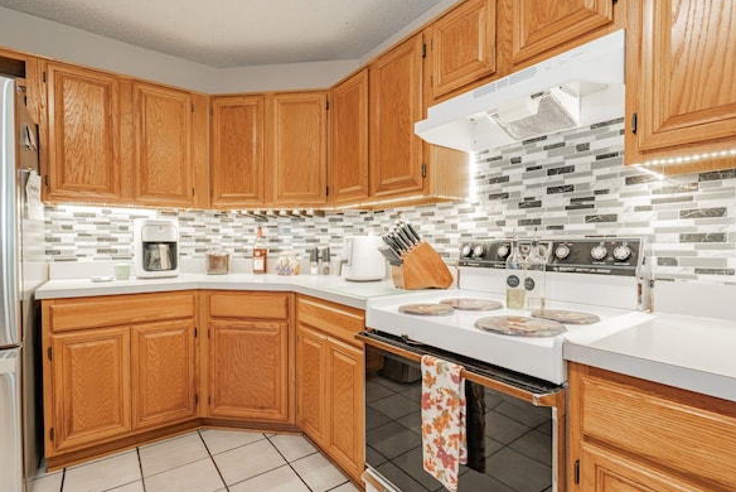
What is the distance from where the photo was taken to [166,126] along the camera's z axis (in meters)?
2.54

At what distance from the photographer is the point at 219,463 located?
1.94 meters

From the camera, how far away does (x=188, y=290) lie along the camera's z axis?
2262 mm

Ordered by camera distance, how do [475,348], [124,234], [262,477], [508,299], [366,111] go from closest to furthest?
[475,348]
[508,299]
[262,477]
[366,111]
[124,234]

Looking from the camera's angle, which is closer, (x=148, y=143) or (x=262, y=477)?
(x=262, y=477)

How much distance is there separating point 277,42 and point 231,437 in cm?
254

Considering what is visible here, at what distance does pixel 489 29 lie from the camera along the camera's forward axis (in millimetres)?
1553

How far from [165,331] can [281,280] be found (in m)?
0.69

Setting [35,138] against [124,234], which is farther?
[124,234]

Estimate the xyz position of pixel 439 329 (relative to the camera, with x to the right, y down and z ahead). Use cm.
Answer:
(22, 26, 119)

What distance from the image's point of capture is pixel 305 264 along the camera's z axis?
288cm

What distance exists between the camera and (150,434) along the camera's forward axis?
2163 millimetres

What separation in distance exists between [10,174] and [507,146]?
2.16 m

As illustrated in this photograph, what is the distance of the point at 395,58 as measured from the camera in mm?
2020

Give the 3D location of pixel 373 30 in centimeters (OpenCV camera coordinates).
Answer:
(4, -140, 252)

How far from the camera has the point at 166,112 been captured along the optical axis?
8.32 ft

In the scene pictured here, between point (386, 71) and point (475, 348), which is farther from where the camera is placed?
point (386, 71)

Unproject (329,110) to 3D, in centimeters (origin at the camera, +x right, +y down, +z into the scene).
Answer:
(-25, -89, 255)

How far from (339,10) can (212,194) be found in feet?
4.74

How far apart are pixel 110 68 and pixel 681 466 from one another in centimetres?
342

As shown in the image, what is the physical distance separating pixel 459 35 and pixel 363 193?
0.93 meters

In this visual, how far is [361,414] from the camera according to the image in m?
1.63

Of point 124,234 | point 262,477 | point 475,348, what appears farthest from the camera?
point 124,234
